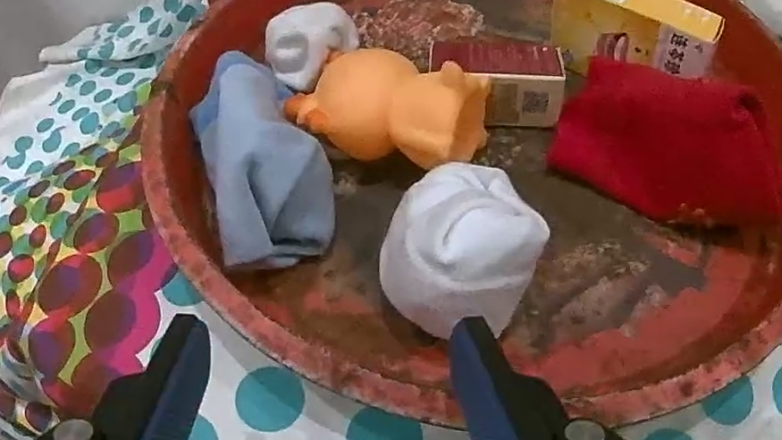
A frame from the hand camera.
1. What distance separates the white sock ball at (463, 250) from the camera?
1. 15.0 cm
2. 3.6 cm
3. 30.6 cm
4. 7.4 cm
1
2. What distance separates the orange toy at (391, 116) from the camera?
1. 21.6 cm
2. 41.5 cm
1
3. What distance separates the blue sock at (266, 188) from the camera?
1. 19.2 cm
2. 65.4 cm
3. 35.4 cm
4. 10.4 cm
1
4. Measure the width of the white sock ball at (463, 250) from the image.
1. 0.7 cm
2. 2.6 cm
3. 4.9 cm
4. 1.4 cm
3
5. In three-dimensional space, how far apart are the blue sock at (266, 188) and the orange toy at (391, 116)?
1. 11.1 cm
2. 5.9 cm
2
